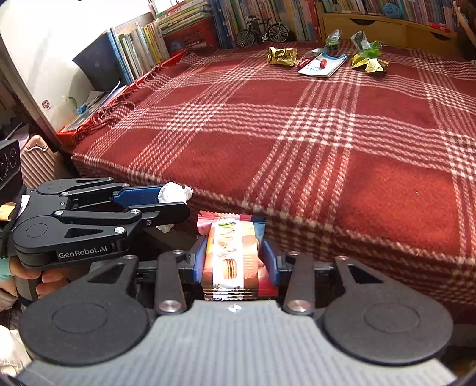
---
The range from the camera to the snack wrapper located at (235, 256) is 122 millimetres.
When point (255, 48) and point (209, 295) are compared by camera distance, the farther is point (255, 48).
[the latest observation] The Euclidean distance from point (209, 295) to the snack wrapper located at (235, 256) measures 28 millimetres.
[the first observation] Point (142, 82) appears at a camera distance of 568 millimetres.
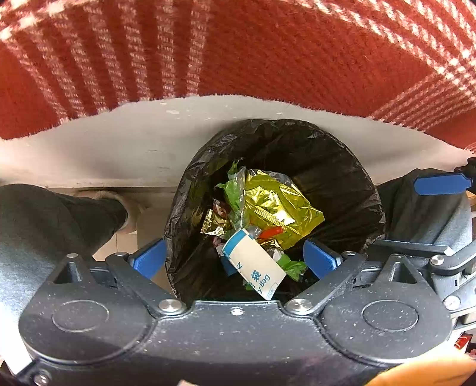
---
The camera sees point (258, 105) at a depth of 211 millimetres.
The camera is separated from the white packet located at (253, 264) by 318 millimetres.
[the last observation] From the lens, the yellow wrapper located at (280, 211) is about 345 millimetres away.
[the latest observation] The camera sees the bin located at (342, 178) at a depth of 274 millimetres.
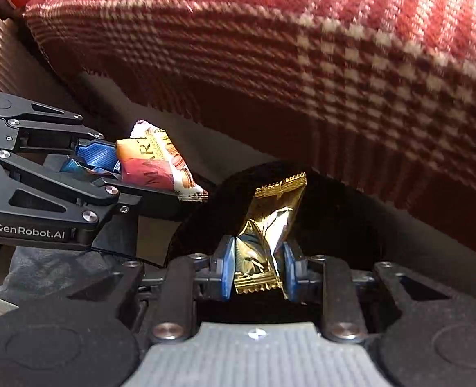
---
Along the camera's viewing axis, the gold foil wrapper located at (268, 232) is 145 millimetres out.
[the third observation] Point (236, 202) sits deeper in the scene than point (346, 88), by 257 millimetres.
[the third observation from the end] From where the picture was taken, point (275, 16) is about 538 millimetres away.
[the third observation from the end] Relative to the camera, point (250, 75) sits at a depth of 393 millimetres.
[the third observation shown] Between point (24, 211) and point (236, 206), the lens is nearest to point (24, 211).
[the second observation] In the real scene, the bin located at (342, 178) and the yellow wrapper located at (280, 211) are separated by 114 millimetres, point to point.
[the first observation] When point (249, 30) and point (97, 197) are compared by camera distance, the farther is point (249, 30).
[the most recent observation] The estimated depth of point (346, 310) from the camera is 66 millimetres.
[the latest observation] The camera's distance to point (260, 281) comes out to 133 millimetres.
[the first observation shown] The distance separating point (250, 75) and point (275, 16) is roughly 369 millimetres.
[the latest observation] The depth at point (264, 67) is 165 millimetres.
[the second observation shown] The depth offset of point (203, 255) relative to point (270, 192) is -62 millimetres.
